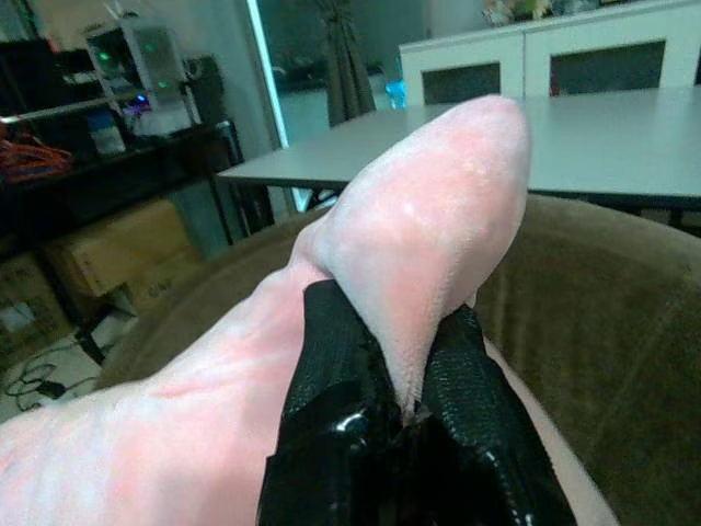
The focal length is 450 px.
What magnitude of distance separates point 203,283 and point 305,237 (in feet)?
1.780

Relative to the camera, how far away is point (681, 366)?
369mm

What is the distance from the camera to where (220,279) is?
0.621m

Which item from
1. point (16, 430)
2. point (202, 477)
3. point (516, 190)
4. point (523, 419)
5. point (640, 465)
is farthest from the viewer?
point (640, 465)

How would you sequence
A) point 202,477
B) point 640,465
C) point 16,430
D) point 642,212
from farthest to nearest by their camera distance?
1. point 642,212
2. point 640,465
3. point 16,430
4. point 202,477

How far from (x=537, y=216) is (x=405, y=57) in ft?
3.144

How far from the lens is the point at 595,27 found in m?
0.989

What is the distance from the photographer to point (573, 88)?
1.064m

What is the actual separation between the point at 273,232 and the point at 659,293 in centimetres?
48.1

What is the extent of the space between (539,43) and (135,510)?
123.7 centimetres

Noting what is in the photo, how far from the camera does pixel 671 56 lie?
92.9 cm

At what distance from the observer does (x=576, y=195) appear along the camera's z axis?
0.553 metres

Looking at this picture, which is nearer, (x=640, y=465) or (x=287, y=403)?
(x=287, y=403)

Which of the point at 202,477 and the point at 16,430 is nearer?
the point at 202,477

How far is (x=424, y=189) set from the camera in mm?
73

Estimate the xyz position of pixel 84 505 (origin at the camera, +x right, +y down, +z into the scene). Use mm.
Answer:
(-72, 66, 119)

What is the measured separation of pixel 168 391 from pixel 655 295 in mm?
429

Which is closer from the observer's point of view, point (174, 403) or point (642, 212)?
point (174, 403)

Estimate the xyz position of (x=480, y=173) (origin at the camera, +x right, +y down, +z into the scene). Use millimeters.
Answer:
(22, -14, 75)

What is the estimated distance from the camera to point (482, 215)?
2.81 inches

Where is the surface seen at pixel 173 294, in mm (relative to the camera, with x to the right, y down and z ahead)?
(-252, 49, 630)

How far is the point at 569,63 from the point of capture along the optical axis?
1049 mm
